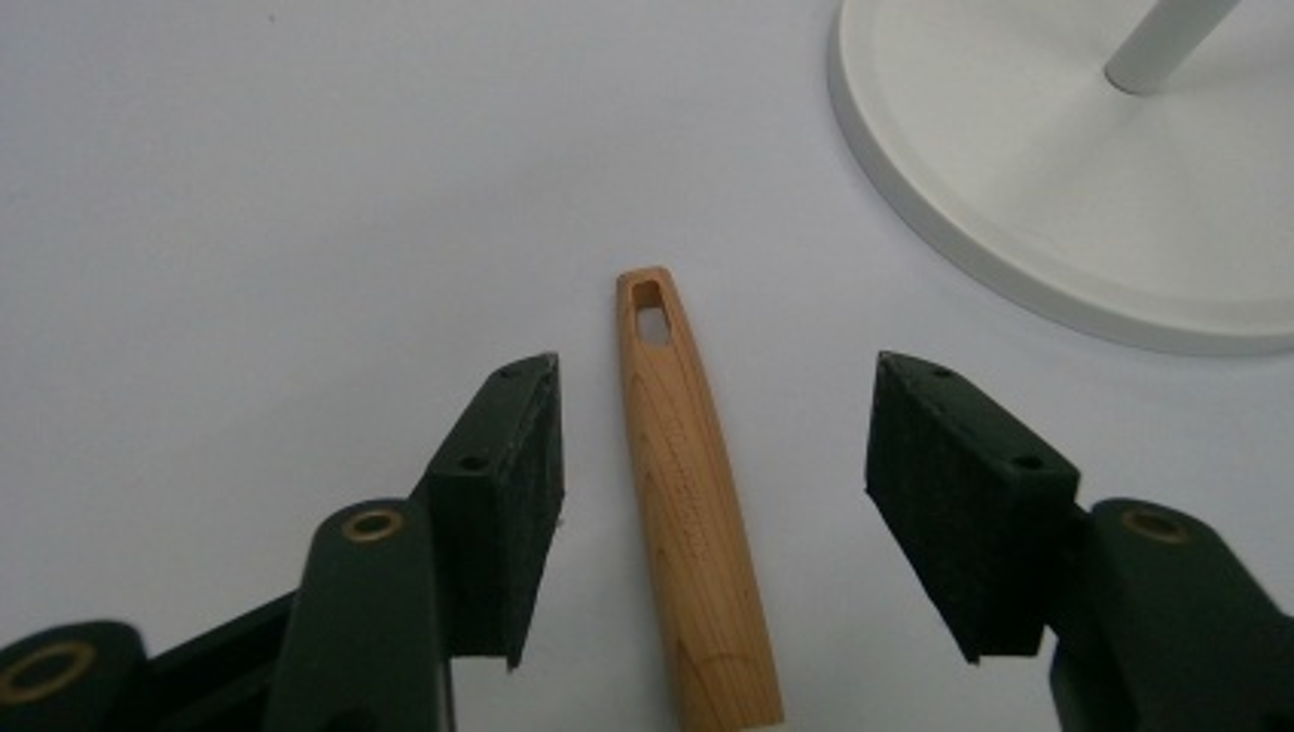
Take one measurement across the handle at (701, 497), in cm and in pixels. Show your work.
True size ≈ 2.2 cm
Edge pixels: (641, 510), (734, 491)
Size in pixels = √((734 − 641)² + (510 − 491)²) = 95 px
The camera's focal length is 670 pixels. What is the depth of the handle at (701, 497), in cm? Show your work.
Depth = focal length × true size / size in pixels = 670 × 2.2 / 95 = 15.5 cm
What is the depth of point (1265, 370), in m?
0.195
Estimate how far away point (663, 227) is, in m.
0.207
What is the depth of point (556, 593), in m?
0.159
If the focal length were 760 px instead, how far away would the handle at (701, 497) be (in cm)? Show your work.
Depth = focal length × true size / size in pixels = 760 × 2.2 / 95 = 17.6 cm
